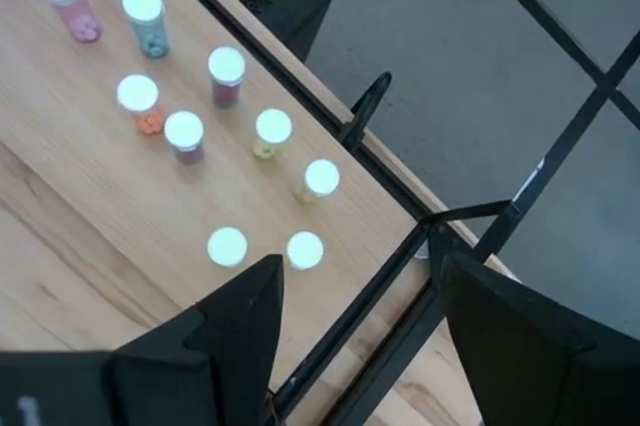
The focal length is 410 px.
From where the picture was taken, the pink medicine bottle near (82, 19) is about 0.307 m away.
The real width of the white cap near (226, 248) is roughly 0.026 m.
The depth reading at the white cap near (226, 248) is 0.278 m.
